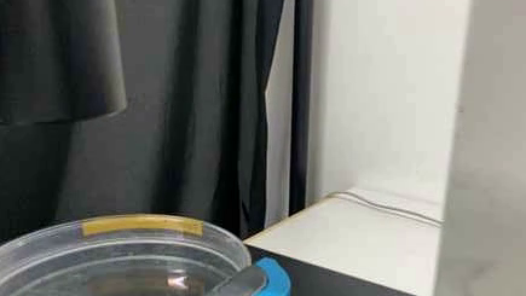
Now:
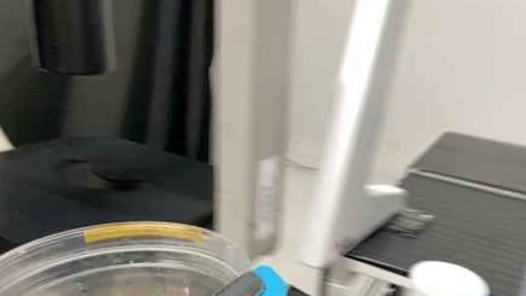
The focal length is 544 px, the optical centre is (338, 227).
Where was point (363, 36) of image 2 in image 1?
out of view
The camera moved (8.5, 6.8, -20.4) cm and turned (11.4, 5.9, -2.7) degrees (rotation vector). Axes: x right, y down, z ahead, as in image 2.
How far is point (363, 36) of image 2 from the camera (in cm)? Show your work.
In image 1: out of view, so can't triangulate
Estimated depth ≈ 31.5 cm
